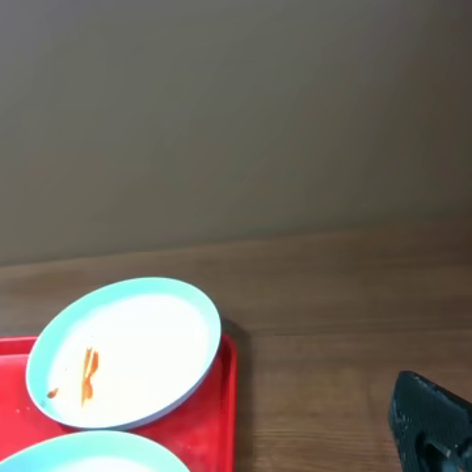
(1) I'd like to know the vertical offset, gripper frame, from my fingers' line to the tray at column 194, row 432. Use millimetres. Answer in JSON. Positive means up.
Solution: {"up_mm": -201}
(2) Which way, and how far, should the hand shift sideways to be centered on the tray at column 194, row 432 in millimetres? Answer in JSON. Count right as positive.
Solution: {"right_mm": 5}
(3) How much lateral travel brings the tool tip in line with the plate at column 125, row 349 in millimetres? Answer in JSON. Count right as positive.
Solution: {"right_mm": -61}
